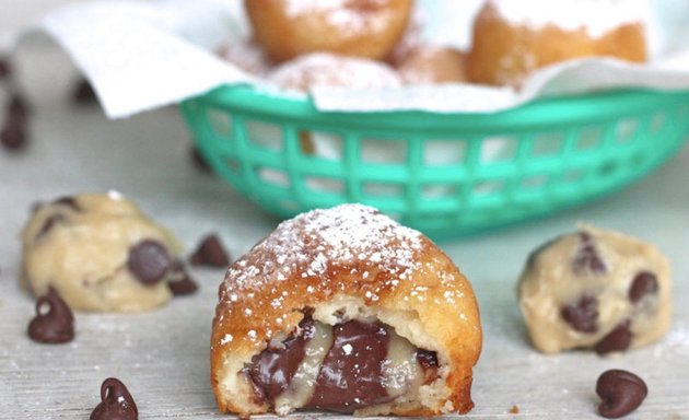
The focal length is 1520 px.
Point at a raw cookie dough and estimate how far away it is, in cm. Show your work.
Position in the image: (101, 254)
Edges: (22, 236), (184, 273)
Span in the image = √((184 − 22)² + (273 − 236)²) = 166 px
True span ≈ 3.4 cm
Distance = focal length × true span / span in the image = 1520 × 3.4 / 166 = 31.1 cm
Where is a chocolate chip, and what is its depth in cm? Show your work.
Position in the image: (51, 319)
Edges: (51, 288), (51, 342)
Span in the image = 342 − 288 = 54 px
True span ≈ 1.1 cm
Distance = focal length × true span / span in the image = 1520 × 1.1 / 54 = 31.0 cm
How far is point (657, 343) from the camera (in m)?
0.298
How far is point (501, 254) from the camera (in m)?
0.343
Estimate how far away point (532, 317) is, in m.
0.293
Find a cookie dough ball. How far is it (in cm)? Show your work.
Position in the image: (345, 321)
Edges: (213, 323), (478, 321)
Span in the image = √((478 − 213)² + (323 − 321)²) = 265 px
True span ≈ 4.6 cm
Distance = focal length × true span / span in the image = 1520 × 4.6 / 265 = 26.4 cm
